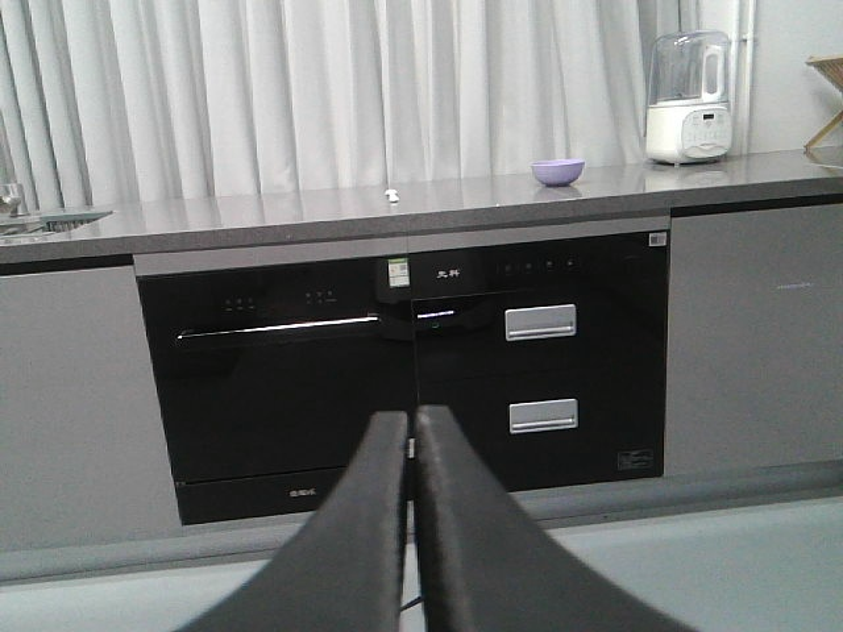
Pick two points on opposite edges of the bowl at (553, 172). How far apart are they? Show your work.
Physical size ≈ 11.3 cm
Edges: (534, 174), (582, 170)
Size in the image = √((582 − 534)² + (174 − 170)²) = 48 px
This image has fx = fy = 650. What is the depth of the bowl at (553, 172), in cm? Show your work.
Depth = focal length × physical size ÷ size in the image = 650 × 11.3 ÷ 48 = 153.0 cm
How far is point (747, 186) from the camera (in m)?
1.43
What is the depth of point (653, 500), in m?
1.65
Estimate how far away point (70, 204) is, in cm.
197.3
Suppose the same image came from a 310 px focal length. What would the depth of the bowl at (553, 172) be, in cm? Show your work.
Depth = focal length × physical size ÷ size in the image = 310 × 11.3 ÷ 48 = 73.0 cm
